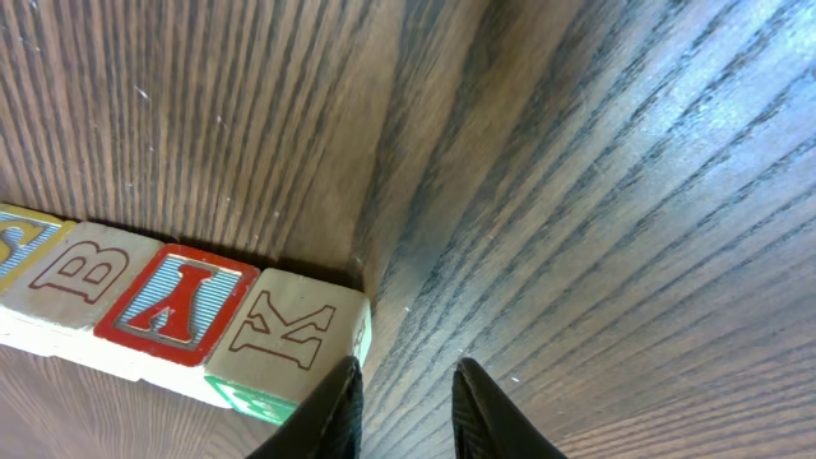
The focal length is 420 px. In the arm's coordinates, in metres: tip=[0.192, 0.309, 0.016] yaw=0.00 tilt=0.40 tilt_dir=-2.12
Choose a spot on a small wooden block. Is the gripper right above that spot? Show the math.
Small wooden block: pixel (60, 297)
Going straight down, the gripper lands at: (424, 294)
Offset right in the picture ~ -0.092 m
Offset up in the picture ~ 0.003 m
Picture right, in the arm's axes = (cos(yaw), sin(yaw)) = (cos(0.00), sin(0.00)) = (1.000, 0.000)
Picture up, in the arm's axes = (-sin(yaw), cos(yaw)) = (0.000, 1.000)
Move = offset right * picture right + offset up * picture up = -0.092 * (1.000, 0.000) + 0.003 * (0.000, 1.000) = (-0.092, 0.003) m
Goal = tip + move = (0.192, 0.309) + (-0.092, 0.003) = (0.100, 0.312) m
Length of the move = sqrt((-0.092)**2 + 0.003**2) = 0.092 m
Lined up (within 0.02 m)? 0.092 >= 0.02, so no
